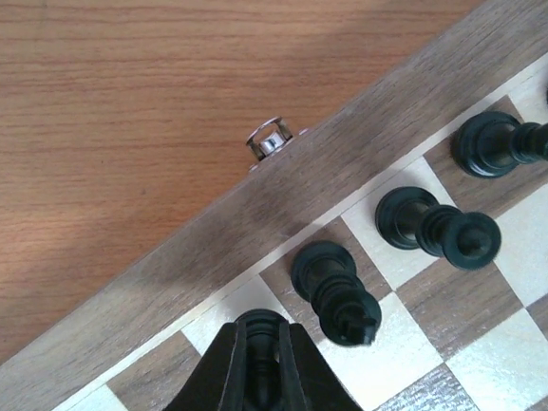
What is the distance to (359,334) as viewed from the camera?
0.070m

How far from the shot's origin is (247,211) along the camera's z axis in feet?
0.368

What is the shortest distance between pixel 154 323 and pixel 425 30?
136mm

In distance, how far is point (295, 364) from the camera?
7.0 cm

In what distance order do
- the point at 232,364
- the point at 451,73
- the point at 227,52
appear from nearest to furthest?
the point at 232,364, the point at 451,73, the point at 227,52

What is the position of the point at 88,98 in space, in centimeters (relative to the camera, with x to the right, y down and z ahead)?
(-6.6, -3.8, 13.0)

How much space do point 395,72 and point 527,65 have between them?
1.54 inches

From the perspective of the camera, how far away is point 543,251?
11.7 centimetres

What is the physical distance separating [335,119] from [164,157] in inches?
2.47

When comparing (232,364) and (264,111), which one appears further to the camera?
(264,111)

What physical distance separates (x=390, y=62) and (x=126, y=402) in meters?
0.147

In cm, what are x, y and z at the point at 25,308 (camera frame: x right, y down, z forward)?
(-9.5, 4.0, 13.7)

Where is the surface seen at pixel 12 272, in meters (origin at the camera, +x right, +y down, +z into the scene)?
(-0.099, 0.025, 0.135)

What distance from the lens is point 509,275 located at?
11.8cm

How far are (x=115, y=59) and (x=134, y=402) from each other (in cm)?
11.7

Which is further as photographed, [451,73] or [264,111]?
[264,111]

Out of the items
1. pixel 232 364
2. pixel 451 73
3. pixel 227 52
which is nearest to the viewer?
pixel 232 364

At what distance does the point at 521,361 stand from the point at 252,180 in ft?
0.343

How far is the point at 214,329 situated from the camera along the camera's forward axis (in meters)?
0.115

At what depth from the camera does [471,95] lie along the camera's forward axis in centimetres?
11.2

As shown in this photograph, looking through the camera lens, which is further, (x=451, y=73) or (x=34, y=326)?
(x=34, y=326)

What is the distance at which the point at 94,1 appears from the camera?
12.7cm

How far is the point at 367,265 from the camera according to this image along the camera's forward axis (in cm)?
11.6
